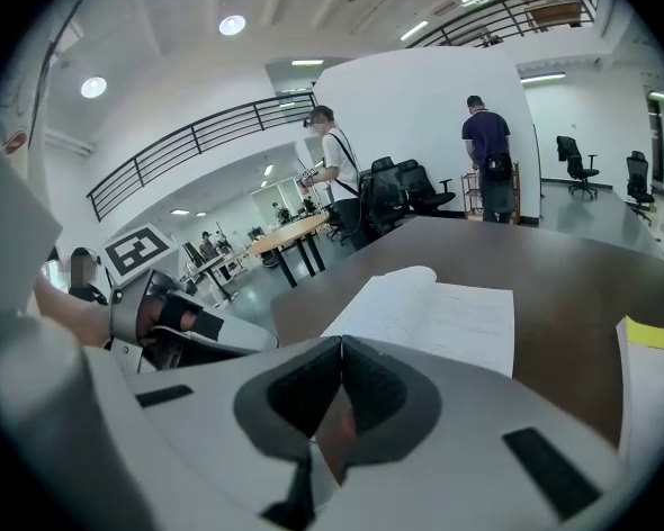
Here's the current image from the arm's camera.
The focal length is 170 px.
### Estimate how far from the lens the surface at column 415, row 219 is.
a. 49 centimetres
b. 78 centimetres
b.

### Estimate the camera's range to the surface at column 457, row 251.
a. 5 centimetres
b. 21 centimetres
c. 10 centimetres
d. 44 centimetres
d.

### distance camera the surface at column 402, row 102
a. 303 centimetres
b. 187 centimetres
b.

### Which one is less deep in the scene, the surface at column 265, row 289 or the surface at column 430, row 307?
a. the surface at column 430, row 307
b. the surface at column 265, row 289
a.

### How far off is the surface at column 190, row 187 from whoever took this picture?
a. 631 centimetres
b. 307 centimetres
b.

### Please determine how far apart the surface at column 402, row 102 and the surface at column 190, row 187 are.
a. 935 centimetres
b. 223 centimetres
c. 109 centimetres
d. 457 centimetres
d.

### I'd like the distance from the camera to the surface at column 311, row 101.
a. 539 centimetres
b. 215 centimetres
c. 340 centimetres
c.

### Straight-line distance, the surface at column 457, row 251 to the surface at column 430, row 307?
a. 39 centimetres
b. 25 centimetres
b.

